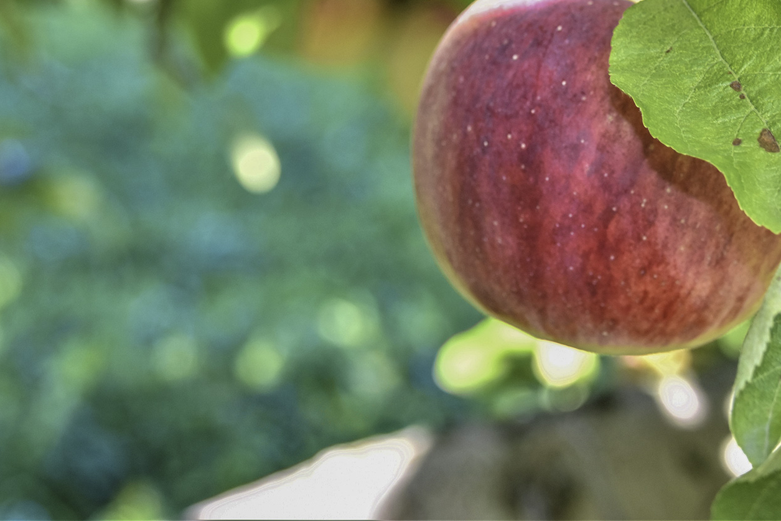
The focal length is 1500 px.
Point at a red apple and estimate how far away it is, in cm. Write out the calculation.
Location: (575, 185)
Edges: (448, 32), (701, 340)
Span in the image = √((701 − 448)² + (340 − 32)²) = 399 px
Actual span ≈ 8.5 cm
Depth = focal length × actual span / span in the image = 1500 × 8.5 / 399 = 32.0 cm
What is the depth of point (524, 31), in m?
0.322
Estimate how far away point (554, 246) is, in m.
0.319
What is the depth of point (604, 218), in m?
0.313
